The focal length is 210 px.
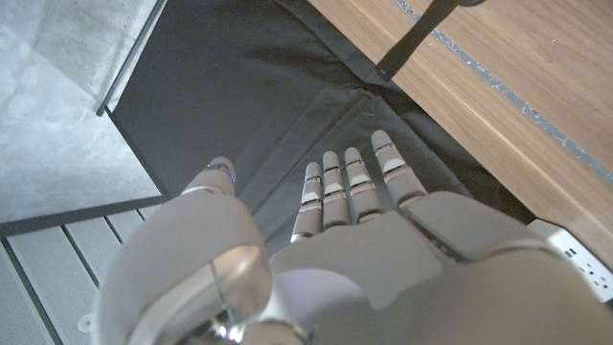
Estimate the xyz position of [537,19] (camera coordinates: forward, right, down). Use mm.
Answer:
(182, 202, -124)

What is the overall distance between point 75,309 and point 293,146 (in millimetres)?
1278

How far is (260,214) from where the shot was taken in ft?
2.313

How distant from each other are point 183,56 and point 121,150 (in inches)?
29.39

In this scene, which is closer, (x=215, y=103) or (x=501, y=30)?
(x=501, y=30)

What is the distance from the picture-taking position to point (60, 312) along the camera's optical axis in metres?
0.963

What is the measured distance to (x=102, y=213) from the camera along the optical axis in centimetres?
133.9

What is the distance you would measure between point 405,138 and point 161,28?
0.932 metres

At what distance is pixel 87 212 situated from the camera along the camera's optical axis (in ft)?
4.223

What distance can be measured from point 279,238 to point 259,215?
0.097 metres

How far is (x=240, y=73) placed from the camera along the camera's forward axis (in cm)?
70.0

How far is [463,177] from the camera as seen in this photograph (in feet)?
1.719

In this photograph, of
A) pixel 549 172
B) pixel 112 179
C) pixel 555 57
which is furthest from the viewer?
pixel 112 179

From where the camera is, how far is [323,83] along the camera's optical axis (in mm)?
615

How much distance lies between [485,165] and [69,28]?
129.4cm

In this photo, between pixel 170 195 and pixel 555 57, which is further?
pixel 170 195

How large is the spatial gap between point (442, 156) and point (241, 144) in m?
0.584

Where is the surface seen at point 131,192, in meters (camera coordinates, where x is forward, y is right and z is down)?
(1.473, -1.177, 0.090)

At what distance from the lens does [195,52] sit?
2.470ft

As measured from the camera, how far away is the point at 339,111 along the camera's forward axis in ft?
1.980

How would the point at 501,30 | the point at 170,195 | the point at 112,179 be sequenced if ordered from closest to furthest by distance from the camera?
1. the point at 501,30
2. the point at 170,195
3. the point at 112,179

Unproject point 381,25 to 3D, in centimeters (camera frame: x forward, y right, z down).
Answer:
(38.9, 14.6, -25.6)

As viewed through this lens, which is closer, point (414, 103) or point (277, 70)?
point (414, 103)
